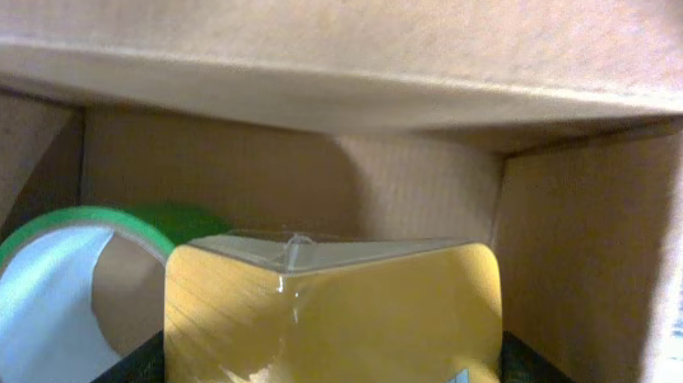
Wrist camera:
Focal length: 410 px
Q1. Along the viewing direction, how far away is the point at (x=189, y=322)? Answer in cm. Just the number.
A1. 8.2

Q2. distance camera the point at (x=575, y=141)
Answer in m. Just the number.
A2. 0.118

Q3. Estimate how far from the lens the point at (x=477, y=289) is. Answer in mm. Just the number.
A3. 86

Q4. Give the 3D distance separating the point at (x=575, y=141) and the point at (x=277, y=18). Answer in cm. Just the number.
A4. 9.0

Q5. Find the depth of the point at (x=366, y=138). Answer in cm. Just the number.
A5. 17.3

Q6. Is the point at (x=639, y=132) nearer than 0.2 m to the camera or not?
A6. Yes.

